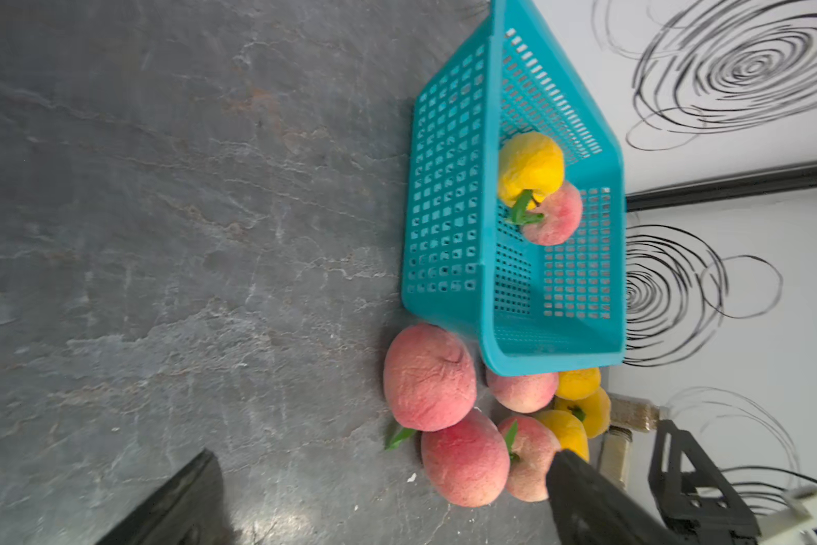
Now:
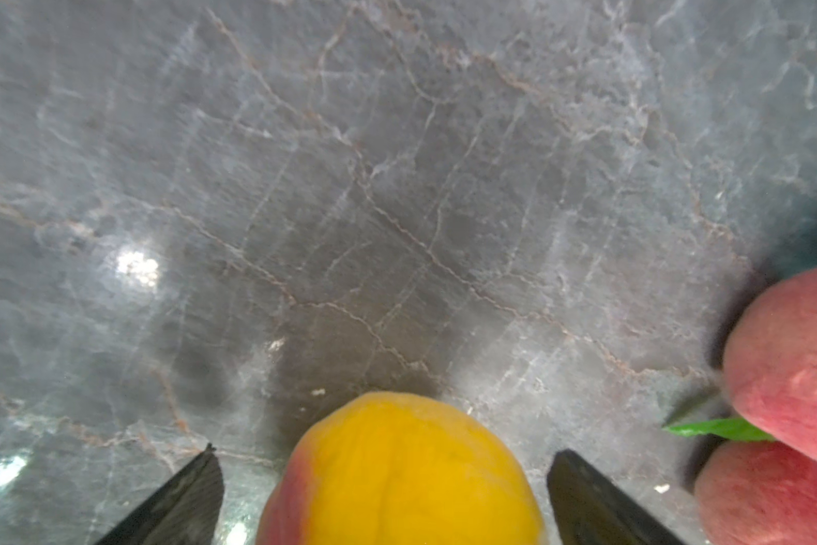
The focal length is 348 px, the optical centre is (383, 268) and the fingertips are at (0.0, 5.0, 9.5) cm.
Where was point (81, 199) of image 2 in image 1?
out of view
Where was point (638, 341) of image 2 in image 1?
[337, 422]
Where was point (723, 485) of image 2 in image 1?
[425, 458]
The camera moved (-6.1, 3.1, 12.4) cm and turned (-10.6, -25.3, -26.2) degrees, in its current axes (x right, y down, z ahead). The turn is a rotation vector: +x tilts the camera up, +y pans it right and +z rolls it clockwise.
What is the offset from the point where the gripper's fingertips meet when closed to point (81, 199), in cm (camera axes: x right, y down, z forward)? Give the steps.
Match in image 1: out of view, so can't triangulate
Depth ≈ 8.1 cm
Right of the camera = (x − centre x) × depth / focal length = (81 − 383) × 8.1 / 348 = -7.0 cm
Down from the camera = (y − centre y) × depth / focal length = (199 − 268) × 8.1 / 348 = -1.6 cm
From the fingertips = (right, down, depth) − fingertips = (-7.0, -1.6, 8.1) − (0.0, 5.0, 9.5) = (-7.0, -6.6, -1.4) cm
Would the fingertips close on that exact spot? no
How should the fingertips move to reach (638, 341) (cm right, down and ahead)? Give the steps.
Match in image 1: (337, 422)
Lens distortion: small
Without the rotation = (337, 422) rotated by (10.6, 25.3, 26.2) degrees = (440, 352)
Parallax in x = 440 − 638 = -198 px
Pixels from centre = 440 − 383 = 57 px
Depth = (focal length × move right − pixels from centre × move ahead) / parallax = (348 × (-6.1) − 57 × 12.4) / (-198) = (-2122.8 − 706.8) / (-198) = -2829.6 / (-198) = 14.3 cm
Right of the camera ≈ 10.5 cm
Down from the camera ≈ 2.8 cm
From the fingertips = (right, down, depth) − fingertips = (10.5, 2.8, 14.3) − (0.0, 5.0, 9.5) = (10.5, -2.2, 4.8) cm
Would the fingertips close on that exact spot? no
